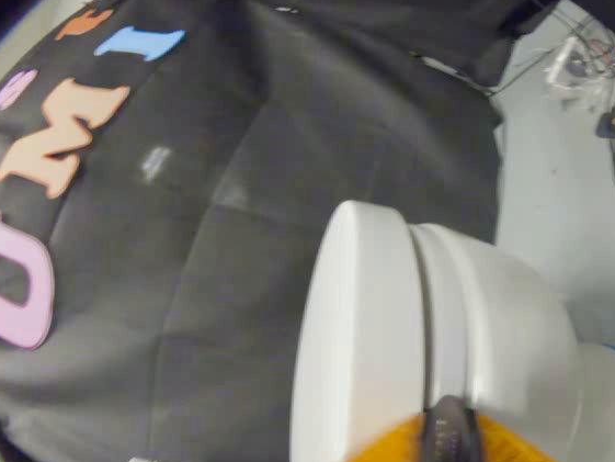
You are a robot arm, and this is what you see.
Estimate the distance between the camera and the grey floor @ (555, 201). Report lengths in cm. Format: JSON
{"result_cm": 58}
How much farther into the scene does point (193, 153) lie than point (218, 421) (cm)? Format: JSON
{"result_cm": 17}
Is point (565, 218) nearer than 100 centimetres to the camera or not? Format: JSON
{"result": true}
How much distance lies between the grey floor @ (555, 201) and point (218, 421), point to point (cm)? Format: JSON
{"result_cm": 85}
